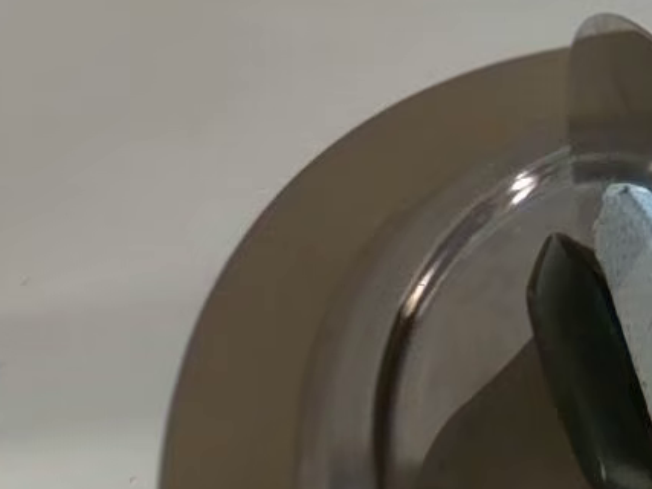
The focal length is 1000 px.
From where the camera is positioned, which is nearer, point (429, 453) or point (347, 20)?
point (429, 453)

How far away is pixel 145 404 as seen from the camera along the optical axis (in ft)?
0.722

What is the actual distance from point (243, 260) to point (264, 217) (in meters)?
0.015

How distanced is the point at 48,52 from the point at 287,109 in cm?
7.6

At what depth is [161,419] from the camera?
0.714 ft

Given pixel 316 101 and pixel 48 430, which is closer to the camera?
pixel 48 430

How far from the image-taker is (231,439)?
208 mm

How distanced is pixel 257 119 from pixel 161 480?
4.84 inches

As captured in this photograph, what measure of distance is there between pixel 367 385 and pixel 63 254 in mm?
83

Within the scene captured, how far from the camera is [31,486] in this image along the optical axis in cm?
20.2

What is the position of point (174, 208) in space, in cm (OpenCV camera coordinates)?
(-4.0, -1.0, 26.2)

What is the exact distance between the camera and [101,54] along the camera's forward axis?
0.301 metres

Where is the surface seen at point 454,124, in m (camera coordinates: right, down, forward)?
(0.033, -0.032, 0.284)

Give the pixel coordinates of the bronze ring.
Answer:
[222, 457]

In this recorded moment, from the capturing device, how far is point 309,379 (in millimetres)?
220

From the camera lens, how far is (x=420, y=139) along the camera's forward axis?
0.278 metres

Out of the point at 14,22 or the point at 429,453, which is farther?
the point at 14,22

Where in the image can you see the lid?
(481, 457)

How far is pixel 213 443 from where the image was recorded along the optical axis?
0.206 m
